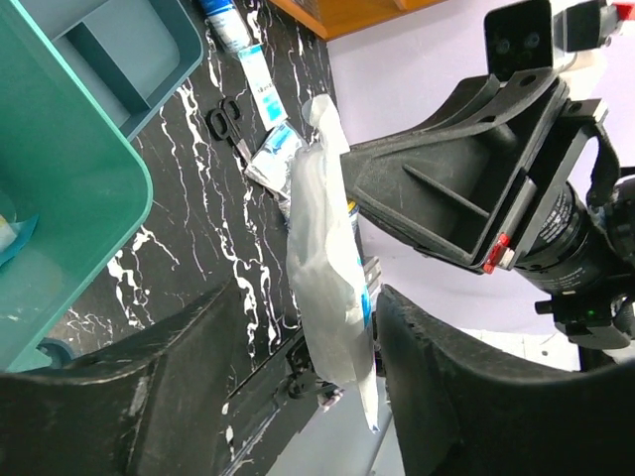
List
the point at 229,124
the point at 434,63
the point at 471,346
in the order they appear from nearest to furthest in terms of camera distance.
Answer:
1. the point at 471,346
2. the point at 229,124
3. the point at 434,63

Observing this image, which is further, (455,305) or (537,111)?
(455,305)

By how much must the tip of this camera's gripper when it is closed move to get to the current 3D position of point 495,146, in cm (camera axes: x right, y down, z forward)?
(8.9, -6.4, 3.4)

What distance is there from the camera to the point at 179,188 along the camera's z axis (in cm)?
37.5

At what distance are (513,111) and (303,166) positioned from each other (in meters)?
0.120

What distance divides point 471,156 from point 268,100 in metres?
0.387

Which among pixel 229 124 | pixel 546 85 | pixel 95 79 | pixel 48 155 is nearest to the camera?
pixel 546 85

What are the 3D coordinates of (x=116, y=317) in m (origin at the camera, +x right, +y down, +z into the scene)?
(-0.154, 0.061, 0.308)

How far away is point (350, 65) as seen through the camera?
0.729 m

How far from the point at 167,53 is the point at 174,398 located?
37.5 cm

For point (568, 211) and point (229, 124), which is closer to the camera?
point (568, 211)

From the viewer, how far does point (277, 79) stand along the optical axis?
545 mm

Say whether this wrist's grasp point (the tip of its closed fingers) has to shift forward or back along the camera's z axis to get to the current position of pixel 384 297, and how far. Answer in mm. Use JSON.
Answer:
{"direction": "back", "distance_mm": 21}

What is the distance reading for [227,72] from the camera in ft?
1.480

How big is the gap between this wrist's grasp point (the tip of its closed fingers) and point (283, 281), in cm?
38.0

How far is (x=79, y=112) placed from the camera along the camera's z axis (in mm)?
176

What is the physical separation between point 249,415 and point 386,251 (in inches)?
19.16

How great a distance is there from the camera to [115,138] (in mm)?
182

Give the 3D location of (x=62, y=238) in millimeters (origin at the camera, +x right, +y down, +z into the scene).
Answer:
(-135, -1, 209)

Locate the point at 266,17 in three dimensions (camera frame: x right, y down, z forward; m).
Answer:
(-0.061, -0.308, 0.532)

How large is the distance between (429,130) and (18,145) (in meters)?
0.213

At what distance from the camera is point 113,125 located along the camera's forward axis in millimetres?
179

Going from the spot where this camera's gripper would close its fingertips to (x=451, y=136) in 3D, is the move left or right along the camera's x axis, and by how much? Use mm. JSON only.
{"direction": "right", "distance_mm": 64}

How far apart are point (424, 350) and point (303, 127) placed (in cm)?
55.6

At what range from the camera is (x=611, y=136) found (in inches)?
23.17

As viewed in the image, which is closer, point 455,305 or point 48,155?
point 48,155

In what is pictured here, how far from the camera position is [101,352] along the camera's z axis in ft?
0.265
